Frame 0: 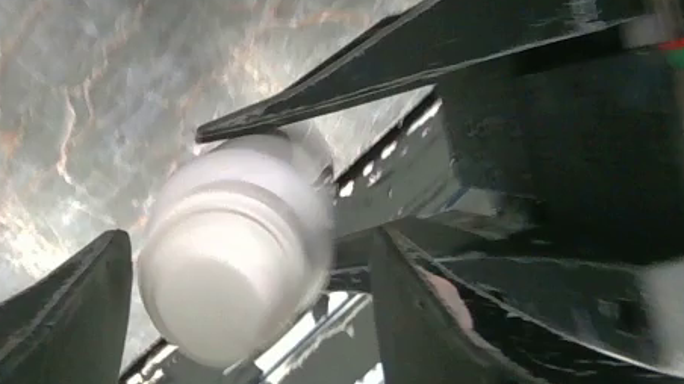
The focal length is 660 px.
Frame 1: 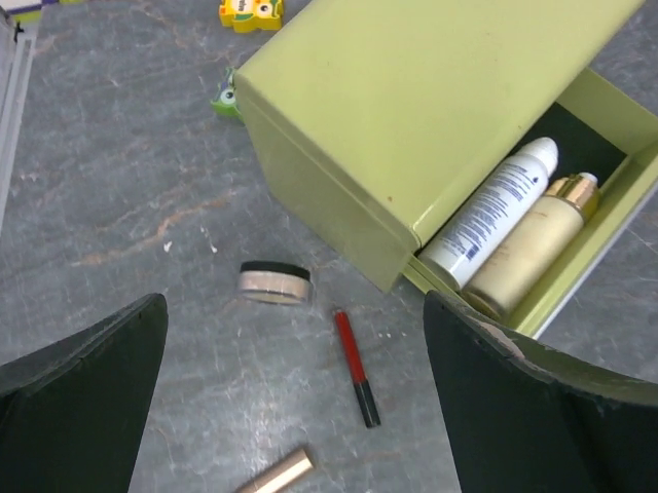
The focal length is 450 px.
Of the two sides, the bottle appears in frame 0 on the left.
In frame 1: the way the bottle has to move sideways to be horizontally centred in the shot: left.
